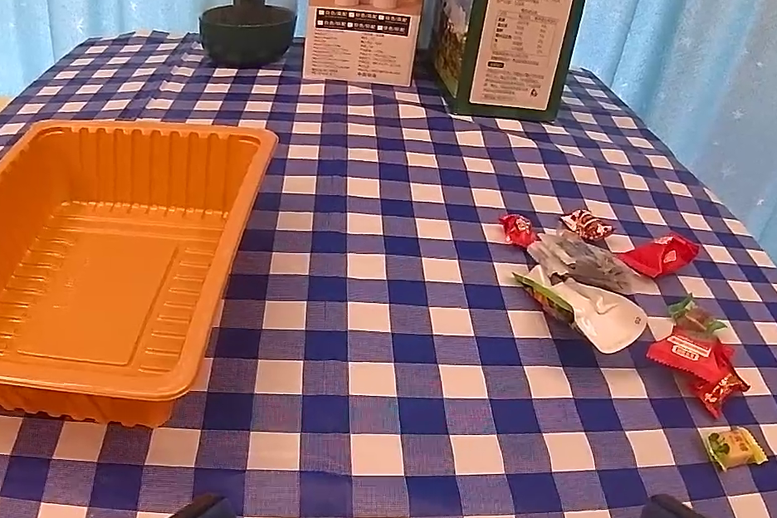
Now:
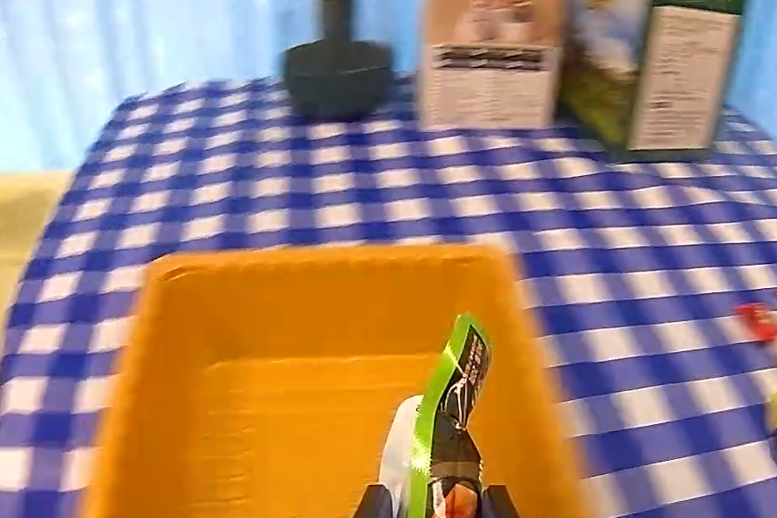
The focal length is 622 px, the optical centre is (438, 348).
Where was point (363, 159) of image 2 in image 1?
[241, 92]
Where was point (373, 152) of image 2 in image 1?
[252, 88]
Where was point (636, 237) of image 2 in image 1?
[436, 162]
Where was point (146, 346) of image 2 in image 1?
[12, 169]
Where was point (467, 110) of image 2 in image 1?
[340, 65]
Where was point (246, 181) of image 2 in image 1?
[142, 99]
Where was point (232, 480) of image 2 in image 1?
[44, 270]
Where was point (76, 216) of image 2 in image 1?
[13, 112]
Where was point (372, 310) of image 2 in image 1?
[173, 171]
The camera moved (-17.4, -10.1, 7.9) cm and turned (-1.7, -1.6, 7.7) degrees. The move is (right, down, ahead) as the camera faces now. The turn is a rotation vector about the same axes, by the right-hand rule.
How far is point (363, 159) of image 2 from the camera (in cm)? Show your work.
Same point in image 1: (241, 92)
Lens distortion: too large to triangulate
Depth ≈ 55.6 cm
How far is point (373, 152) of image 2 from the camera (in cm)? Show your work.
Same point in image 1: (252, 88)
Lens distortion: too large to triangulate
Depth ≈ 56.7 cm
